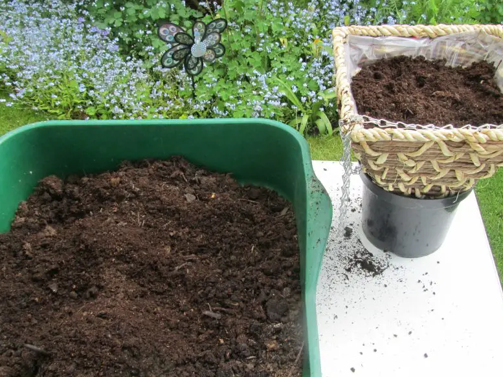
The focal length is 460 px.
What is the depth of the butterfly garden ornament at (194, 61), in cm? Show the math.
Endpoints: (195, 21), (195, 95)
True size ≈ 23.2 cm
Apparent size = 95 − 21 = 74 px
Distance = focal length × true size ÷ apparent size = 460 × 23.2 ÷ 74 = 144.2 cm
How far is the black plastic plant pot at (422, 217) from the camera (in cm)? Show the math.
Endpoints: (363, 192), (471, 192)
True size ≈ 30.3 cm
Apparent size = 471 − 363 = 108 px
Distance = focal length × true size ÷ apparent size = 460 × 30.3 ÷ 108 = 129.1 cm
